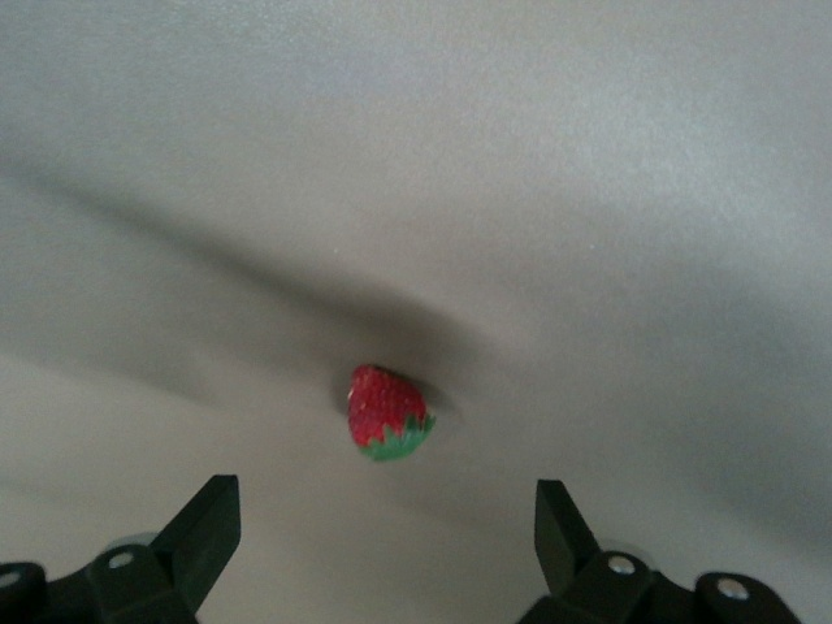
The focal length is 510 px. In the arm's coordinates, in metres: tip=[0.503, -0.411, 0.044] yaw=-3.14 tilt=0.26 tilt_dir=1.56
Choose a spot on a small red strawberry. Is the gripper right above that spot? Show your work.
Small red strawberry: pixel (391, 421)
Spot straight below the gripper: (392, 462)
Error right in the picture ≈ 0.000 m
Error up in the picture ≈ 0.017 m
Picture right, in the arm's axes = (cos(yaw), sin(yaw)) = (cos(-3.14), sin(-3.14)) = (-1.000, -0.002)
Picture up, in the arm's axes = (-sin(yaw), cos(yaw)) = (0.002, -1.000)
Move = error right × picture right + error up × picture up = 0.000 × (-1.000, -0.002) + 0.017 × (0.002, -1.000) = (0.000, -0.017) m
Target = tip + move = (0.503, -0.411) + (0.000, -0.017) = (0.503, -0.428) m
Length of the move = √(0.000² + (-0.017)²) = 0.017 m
Lined up (within 0.02 m)? 0.017 < 0.02, so yes
